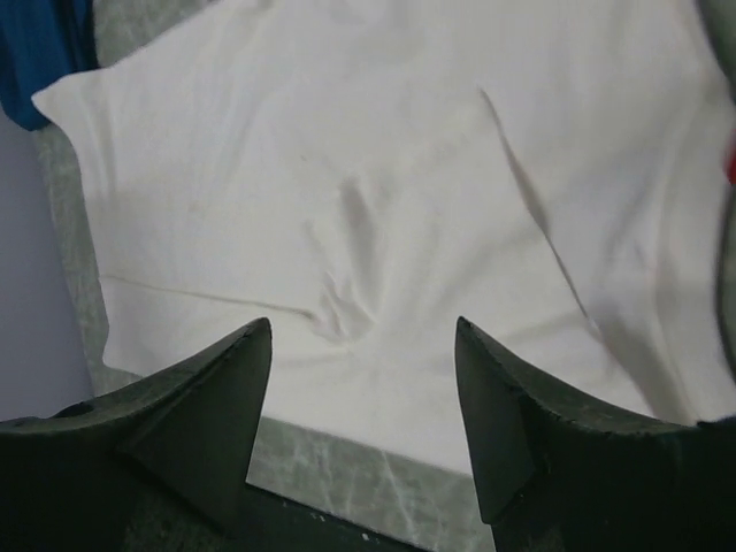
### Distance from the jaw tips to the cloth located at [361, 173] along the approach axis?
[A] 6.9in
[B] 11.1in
[A]

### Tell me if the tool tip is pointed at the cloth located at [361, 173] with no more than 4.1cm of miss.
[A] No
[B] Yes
[A]

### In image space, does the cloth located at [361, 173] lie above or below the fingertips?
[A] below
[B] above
[B]

